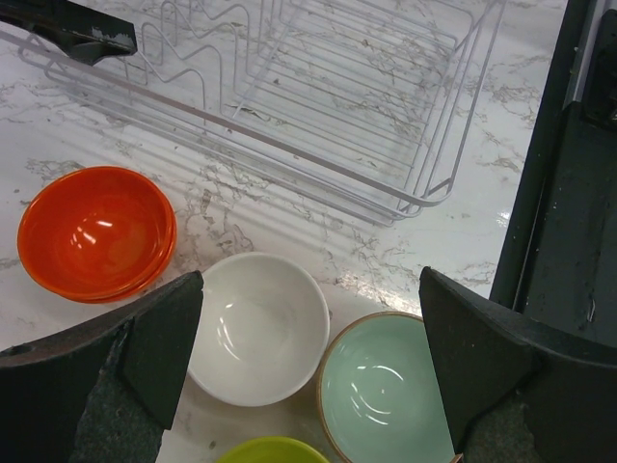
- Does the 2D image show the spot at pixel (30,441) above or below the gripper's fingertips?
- Below.
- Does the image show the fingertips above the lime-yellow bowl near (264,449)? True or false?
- True.
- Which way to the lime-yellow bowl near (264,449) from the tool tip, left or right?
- Left.
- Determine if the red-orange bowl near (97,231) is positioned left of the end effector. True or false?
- True.
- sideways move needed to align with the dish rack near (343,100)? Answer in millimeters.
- 37 mm right.
